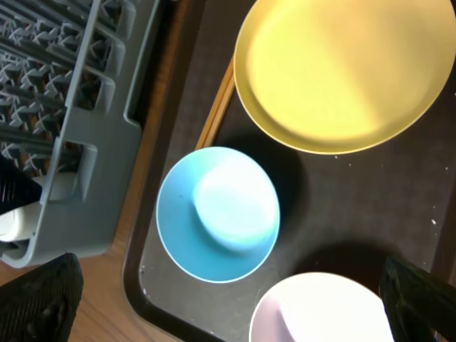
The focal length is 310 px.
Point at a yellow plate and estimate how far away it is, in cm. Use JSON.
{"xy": [345, 61], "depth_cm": 28.1}
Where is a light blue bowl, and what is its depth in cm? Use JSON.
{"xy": [218, 209], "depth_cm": 31.8}
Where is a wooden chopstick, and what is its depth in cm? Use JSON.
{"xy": [226, 86], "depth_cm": 32.3}
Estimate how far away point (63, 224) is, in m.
0.31
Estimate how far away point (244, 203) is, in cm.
30.6
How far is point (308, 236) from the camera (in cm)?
28.6
